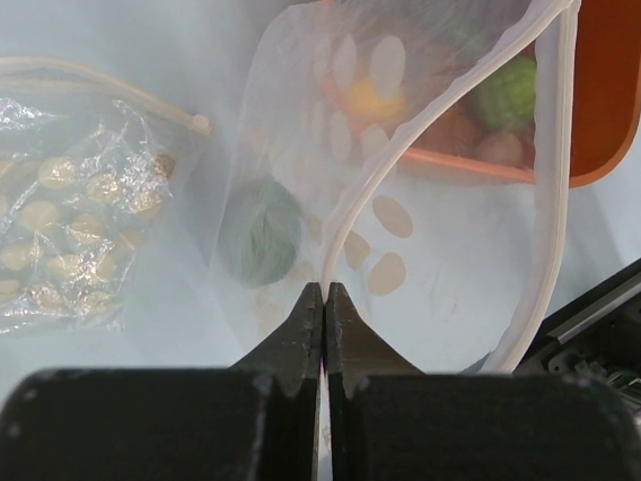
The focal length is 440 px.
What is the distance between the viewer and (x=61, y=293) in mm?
413

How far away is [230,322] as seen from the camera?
0.460 metres

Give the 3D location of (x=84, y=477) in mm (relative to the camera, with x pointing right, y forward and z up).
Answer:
(-16, 31, -16)

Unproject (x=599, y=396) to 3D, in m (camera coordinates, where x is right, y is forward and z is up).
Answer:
(0.022, 0.034, -0.012)

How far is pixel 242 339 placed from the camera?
0.461m

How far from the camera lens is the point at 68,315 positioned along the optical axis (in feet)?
1.380

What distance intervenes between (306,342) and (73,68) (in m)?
0.442

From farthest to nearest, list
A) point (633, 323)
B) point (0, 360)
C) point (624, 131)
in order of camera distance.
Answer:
1. point (633, 323)
2. point (0, 360)
3. point (624, 131)

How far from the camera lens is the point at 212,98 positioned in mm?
450

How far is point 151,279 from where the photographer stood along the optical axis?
0.445 m

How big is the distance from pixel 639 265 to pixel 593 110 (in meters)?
0.279

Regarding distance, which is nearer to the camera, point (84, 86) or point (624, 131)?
point (624, 131)

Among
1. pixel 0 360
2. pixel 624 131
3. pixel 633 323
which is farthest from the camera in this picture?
pixel 633 323

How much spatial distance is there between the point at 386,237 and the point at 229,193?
177mm

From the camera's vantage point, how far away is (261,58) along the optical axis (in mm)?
452

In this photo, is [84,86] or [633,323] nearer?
[84,86]

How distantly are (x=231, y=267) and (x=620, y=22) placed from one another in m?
0.422

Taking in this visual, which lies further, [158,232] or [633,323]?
[633,323]

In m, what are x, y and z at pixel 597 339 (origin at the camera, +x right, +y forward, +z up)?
(0.341, 0.533, -0.121)

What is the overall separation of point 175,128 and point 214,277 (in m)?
0.155

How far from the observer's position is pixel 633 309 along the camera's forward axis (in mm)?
541

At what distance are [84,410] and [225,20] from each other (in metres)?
0.486

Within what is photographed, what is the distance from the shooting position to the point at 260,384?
1.43 inches
